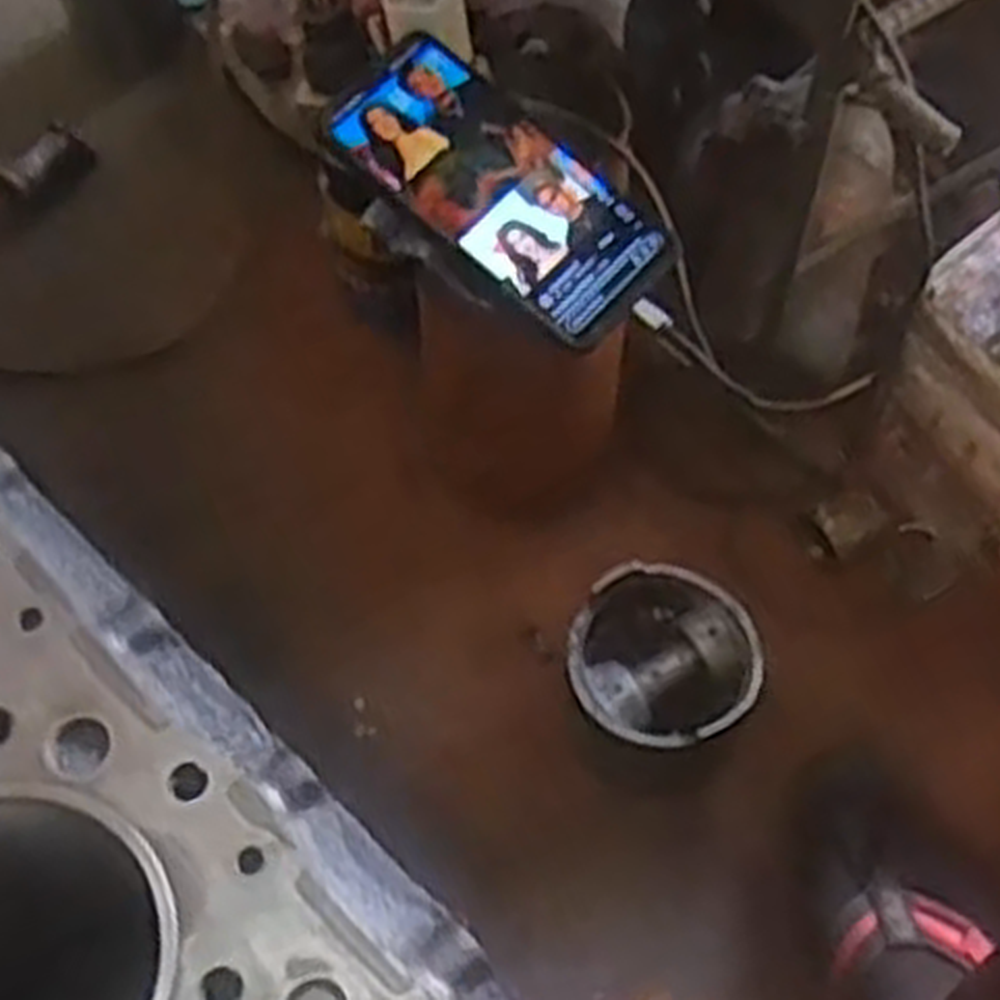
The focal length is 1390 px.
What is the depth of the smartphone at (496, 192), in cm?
65.1
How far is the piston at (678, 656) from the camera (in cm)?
71.9
